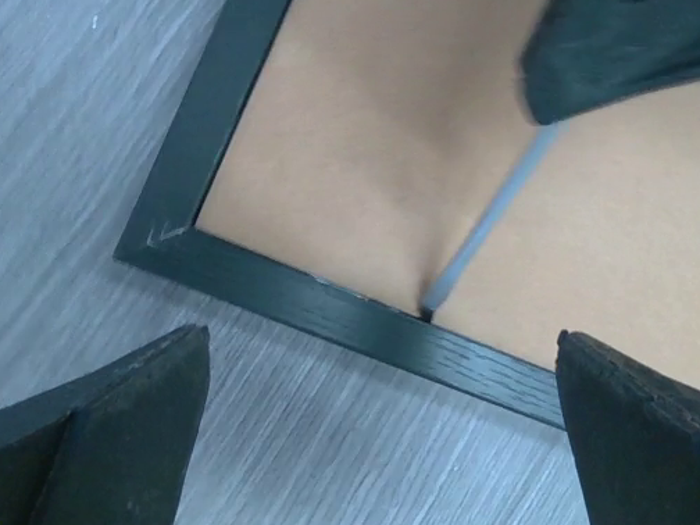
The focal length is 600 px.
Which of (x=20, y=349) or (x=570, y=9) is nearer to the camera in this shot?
(x=570, y=9)

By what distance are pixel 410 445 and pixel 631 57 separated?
157 mm

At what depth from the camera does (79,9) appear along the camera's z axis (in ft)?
0.72

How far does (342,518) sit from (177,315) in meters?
0.10

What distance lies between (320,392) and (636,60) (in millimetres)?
153

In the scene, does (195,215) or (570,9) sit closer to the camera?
(570,9)

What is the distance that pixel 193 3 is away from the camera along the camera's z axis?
0.741 feet

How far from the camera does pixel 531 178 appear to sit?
0.745ft

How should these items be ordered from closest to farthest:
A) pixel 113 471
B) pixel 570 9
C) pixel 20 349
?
pixel 113 471
pixel 570 9
pixel 20 349

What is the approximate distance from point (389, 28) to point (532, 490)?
18.9 centimetres

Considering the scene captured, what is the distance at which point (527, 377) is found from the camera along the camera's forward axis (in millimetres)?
231

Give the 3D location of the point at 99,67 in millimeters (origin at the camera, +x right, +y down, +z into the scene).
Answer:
(-89, -70, 221)

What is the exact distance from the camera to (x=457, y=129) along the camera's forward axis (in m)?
0.22

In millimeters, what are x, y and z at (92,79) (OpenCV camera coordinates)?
(-91, -65, 220)

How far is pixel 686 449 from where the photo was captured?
0.08 metres

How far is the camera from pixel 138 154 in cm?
22.1

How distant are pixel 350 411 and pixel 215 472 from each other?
53 mm

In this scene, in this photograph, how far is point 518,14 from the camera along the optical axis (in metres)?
0.23

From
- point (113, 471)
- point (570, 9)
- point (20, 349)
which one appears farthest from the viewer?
point (20, 349)

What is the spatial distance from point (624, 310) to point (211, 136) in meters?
0.17

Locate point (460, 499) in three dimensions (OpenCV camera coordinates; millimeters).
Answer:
(44, 93, 232)

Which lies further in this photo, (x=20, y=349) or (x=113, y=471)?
(x=20, y=349)

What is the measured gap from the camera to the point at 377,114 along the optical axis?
22.2cm
